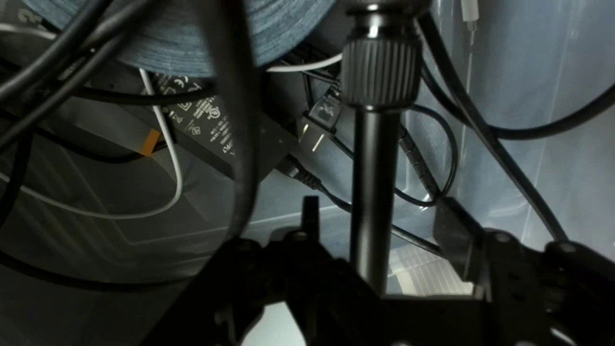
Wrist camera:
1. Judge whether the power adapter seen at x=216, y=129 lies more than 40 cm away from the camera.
no
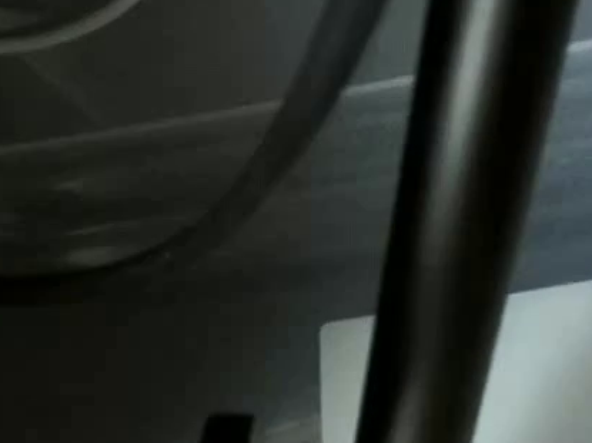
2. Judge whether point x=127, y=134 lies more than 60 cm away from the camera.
no
